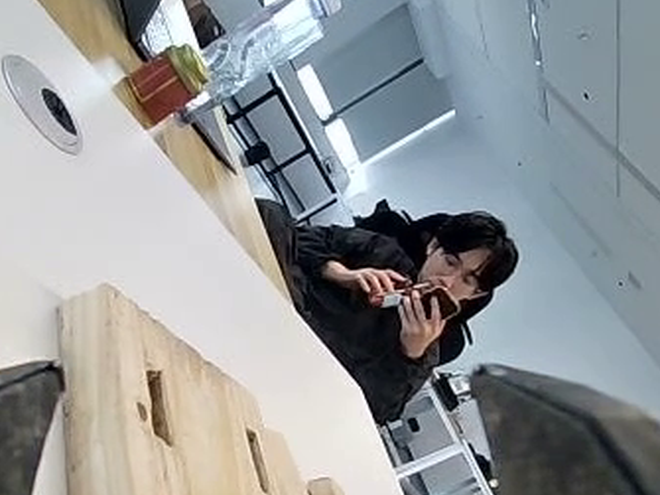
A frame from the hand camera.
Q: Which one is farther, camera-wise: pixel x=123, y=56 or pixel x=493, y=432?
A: Pixel x=123, y=56
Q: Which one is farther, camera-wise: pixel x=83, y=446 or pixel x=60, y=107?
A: Pixel x=60, y=107
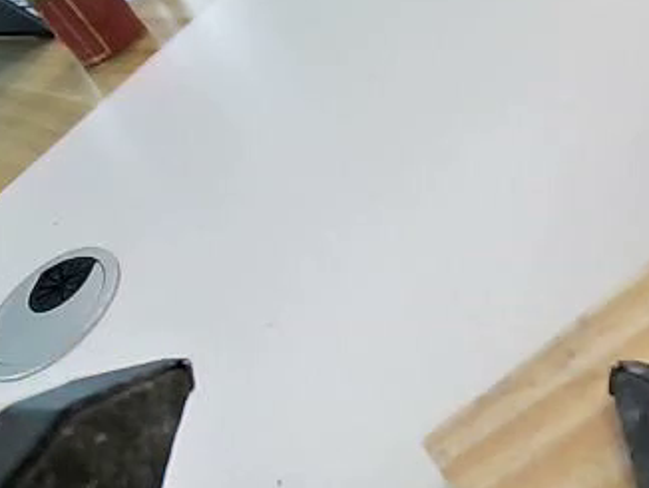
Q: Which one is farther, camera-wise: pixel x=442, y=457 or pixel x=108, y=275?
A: Pixel x=108, y=275
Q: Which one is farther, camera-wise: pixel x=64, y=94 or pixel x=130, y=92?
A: Pixel x=64, y=94
